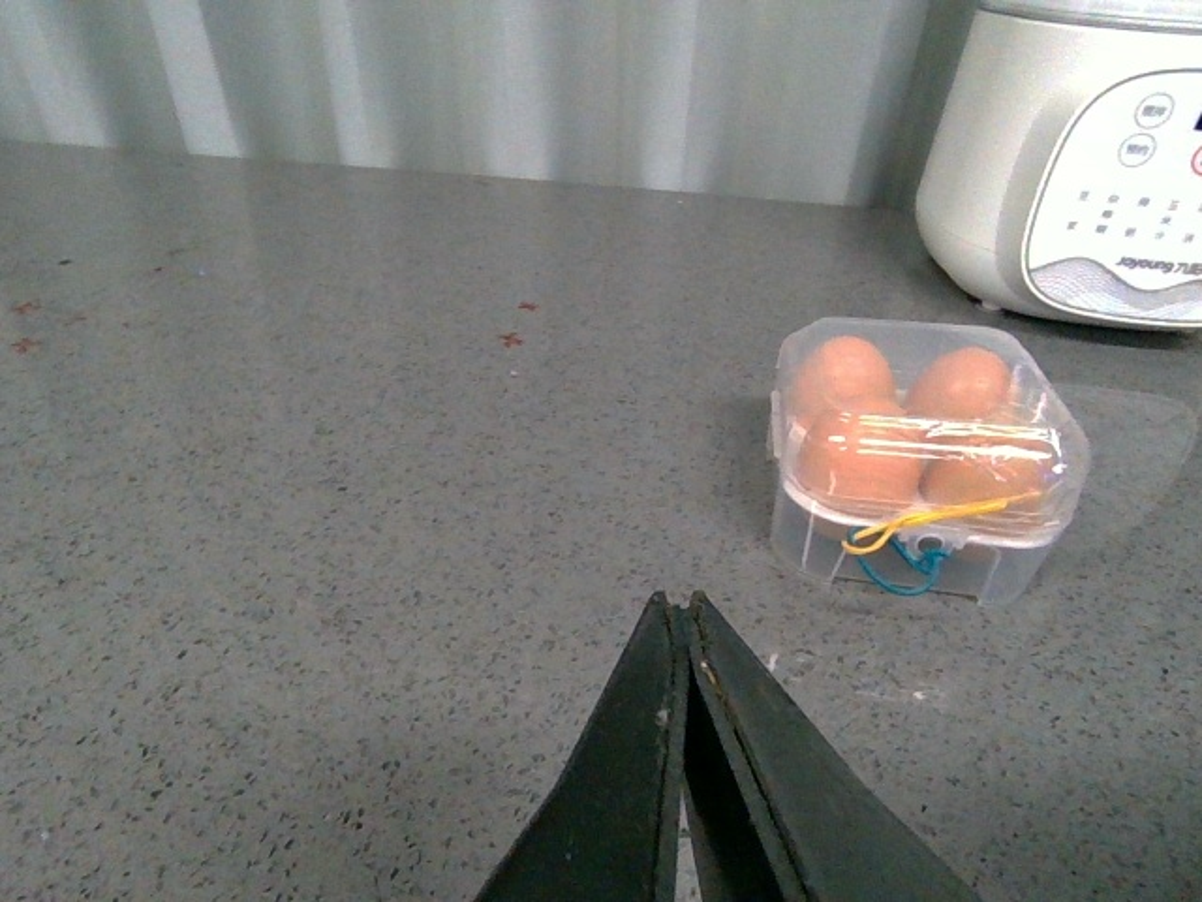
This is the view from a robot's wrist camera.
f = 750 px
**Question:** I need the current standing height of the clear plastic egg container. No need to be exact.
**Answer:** roughly 7 centimetres

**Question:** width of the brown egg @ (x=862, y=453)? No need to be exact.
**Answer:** roughly 4 centimetres

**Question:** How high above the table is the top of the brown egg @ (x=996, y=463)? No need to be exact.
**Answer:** roughly 6 centimetres

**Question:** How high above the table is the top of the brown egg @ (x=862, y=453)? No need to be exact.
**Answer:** roughly 6 centimetres

